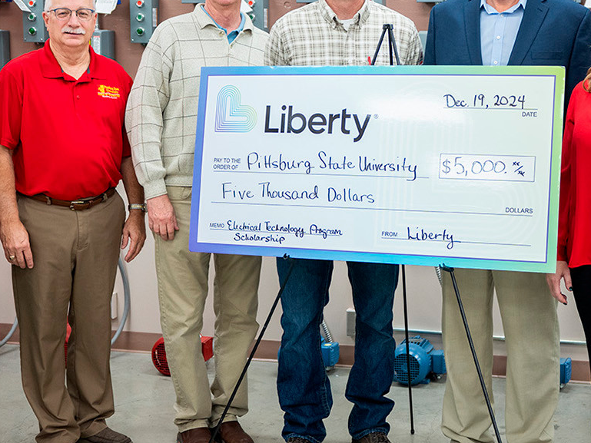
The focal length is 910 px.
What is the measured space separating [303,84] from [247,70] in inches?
7.7

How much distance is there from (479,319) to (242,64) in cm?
122

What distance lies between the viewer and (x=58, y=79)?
310cm

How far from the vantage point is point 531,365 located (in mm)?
2928

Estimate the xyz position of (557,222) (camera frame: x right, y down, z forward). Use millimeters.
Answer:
(738, 2, 2509)

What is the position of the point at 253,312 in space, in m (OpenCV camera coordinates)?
(-0.15, 0.34, 3.38)

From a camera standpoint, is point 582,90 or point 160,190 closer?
point 582,90

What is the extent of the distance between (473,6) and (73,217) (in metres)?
1.51

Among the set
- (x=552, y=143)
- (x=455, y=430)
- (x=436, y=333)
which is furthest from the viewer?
(x=436, y=333)

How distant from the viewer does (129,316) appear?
4.71 meters

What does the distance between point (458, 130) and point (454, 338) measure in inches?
30.4

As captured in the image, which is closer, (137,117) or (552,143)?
(552,143)

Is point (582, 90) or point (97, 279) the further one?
point (97, 279)

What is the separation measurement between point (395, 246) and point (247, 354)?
1005 millimetres

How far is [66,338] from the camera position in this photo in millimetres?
3398

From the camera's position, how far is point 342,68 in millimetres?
2744

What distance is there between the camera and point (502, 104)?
2573 millimetres

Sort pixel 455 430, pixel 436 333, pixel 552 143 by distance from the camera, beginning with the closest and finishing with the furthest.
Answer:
pixel 552 143 → pixel 455 430 → pixel 436 333

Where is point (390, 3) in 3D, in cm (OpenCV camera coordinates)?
(44, -101, 417)

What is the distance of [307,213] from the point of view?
2801 millimetres

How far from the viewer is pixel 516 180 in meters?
2.56

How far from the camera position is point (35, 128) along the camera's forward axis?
3.09 m

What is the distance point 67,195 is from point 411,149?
1.20 metres
